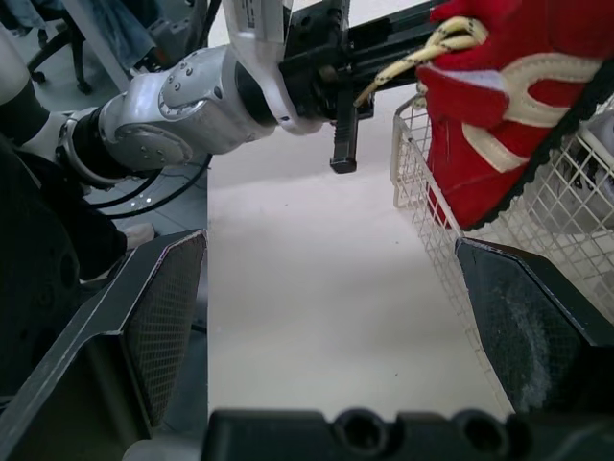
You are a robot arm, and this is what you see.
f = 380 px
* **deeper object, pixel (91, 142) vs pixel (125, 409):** pixel (91, 142)
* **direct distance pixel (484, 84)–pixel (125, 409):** 14.9 cm
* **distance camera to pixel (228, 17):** 15.6 cm
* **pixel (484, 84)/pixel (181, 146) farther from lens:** pixel (181, 146)
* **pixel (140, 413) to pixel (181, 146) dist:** 21.1 cm
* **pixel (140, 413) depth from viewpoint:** 6.6 cm
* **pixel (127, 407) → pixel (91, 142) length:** 26.6 cm
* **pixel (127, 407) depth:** 6.4 cm
